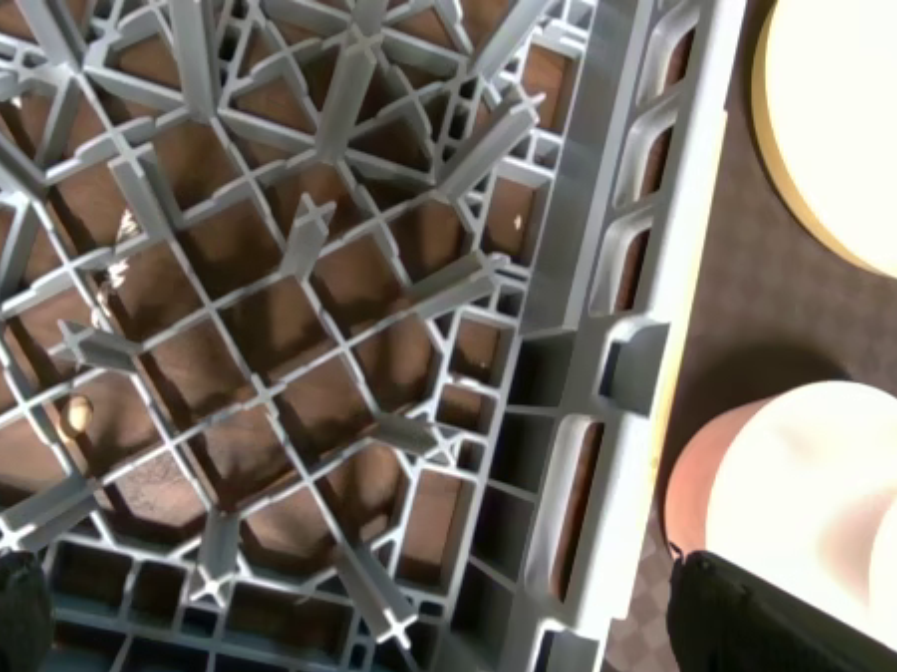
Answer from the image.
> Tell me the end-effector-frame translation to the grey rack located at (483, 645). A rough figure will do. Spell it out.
right by five centimetres, down by thirteen centimetres, forward by ten centimetres
